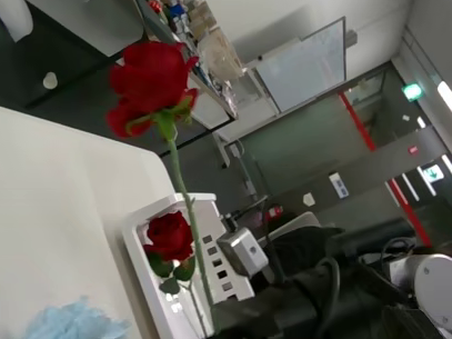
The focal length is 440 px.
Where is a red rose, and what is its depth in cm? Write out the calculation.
Pixel: (173, 235)
Opposite edges: (168, 213), (168, 260)
Span in pixels = 260 - 213 = 47 px
Real span: about 7.6 cm
Distance = focal length * real span / span in pixels = 440 * 7.6 / 47 = 71.1 cm
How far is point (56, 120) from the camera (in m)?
2.273
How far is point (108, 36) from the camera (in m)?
3.056
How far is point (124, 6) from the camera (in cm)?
283.9
